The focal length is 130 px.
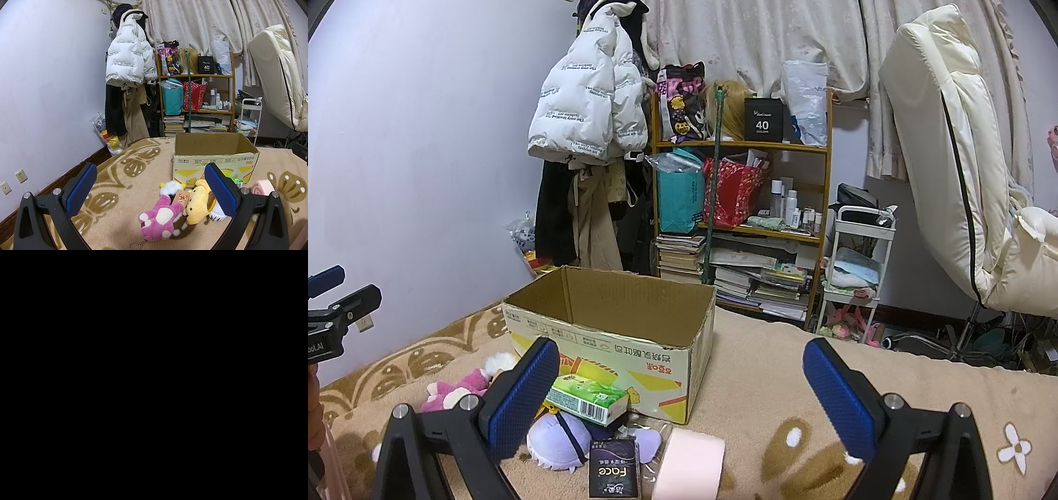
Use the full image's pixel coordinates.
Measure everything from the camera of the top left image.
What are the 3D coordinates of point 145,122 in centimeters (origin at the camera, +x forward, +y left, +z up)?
(124.6, 8.2, 2.1)

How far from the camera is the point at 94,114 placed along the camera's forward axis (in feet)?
3.81

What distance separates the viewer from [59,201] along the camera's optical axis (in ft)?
0.16

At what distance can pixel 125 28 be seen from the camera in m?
0.81

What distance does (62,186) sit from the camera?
31.67 inches

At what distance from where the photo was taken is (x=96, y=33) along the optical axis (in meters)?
1.01

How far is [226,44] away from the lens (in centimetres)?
84.0

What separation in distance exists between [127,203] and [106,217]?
0.07 metres

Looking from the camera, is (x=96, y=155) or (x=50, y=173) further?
(x=96, y=155)

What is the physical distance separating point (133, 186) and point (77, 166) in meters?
0.94

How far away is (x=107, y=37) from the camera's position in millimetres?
1158

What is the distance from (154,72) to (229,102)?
0.76 metres

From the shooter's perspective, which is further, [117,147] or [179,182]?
[117,147]

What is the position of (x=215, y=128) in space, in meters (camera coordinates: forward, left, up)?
(1.098, -0.571, -0.028)

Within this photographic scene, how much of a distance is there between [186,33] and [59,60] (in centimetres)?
123.6

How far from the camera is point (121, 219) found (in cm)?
23.8

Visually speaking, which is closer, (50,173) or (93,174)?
(93,174)
